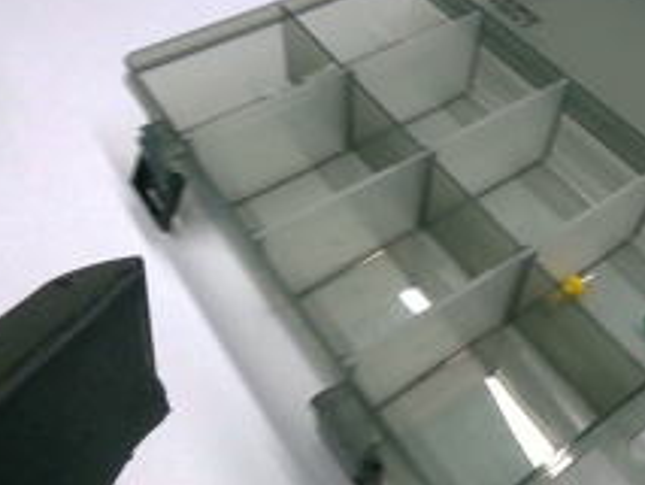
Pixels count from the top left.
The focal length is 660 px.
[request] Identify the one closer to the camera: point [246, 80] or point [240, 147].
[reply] Point [240, 147].
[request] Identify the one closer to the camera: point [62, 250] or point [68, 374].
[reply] Point [68, 374].
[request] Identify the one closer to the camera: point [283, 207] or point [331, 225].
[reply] Point [331, 225].
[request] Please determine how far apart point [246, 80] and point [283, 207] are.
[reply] 6.1 centimeters.
